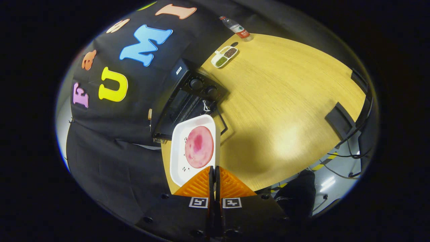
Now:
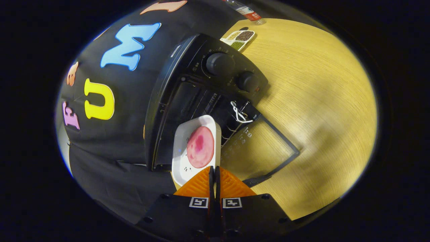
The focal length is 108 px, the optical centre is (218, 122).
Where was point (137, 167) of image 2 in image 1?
[134, 146]
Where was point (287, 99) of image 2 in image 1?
[236, 102]
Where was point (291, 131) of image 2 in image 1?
[232, 120]
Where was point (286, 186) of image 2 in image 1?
[226, 153]
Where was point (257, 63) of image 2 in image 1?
[230, 76]
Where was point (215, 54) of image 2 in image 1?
[194, 80]
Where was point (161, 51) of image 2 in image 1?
[170, 55]
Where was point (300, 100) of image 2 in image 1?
[243, 103]
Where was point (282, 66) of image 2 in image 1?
[243, 81]
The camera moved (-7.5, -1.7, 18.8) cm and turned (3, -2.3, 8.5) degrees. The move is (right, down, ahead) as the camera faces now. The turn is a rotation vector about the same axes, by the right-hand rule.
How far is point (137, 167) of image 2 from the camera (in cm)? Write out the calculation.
Same point in image 1: (134, 146)
Lens distortion: too large to triangulate
Depth ≈ 52.9 cm
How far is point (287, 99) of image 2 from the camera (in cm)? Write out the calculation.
Same point in image 1: (236, 102)
Lens distortion: too large to triangulate
Depth ≈ 18.4 cm
